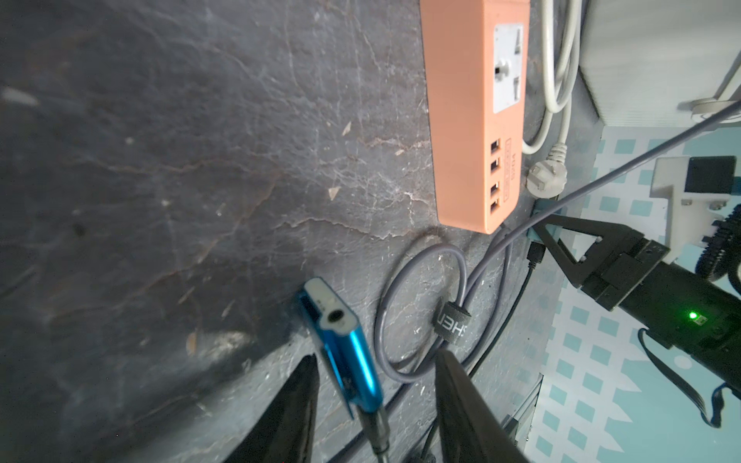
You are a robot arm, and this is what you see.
claw tip to the black connector @ <536, 253> distance (inches)	11.2
tip-to-orange power strip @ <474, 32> offset (inches; use signs: + is right and up and forward)	+1.7, +4.2, +2.7
